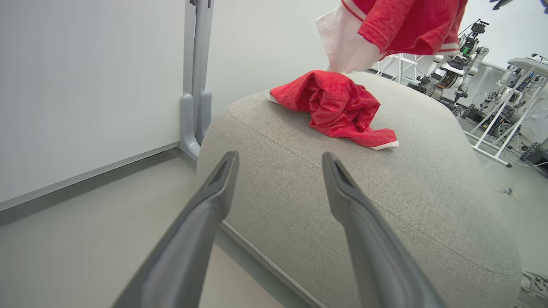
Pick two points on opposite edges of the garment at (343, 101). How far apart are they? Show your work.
Actual size ≈ 8.9 cm
Endpoints: (325, 134), (354, 83)
Apparent size = √((354 - 325)² + (134 - 83)²) = 59 px
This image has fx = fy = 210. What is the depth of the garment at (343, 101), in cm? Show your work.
Depth = focal length · actual size / apparent size = 210 · 8.9 / 59 = 31.7 cm
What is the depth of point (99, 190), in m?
0.530
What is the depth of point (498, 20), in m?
2.437
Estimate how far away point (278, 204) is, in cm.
32.5
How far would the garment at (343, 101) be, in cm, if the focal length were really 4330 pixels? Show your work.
Depth = focal length · actual size / apparent size = 4330 · 8.9 / 59 = 653.2 cm
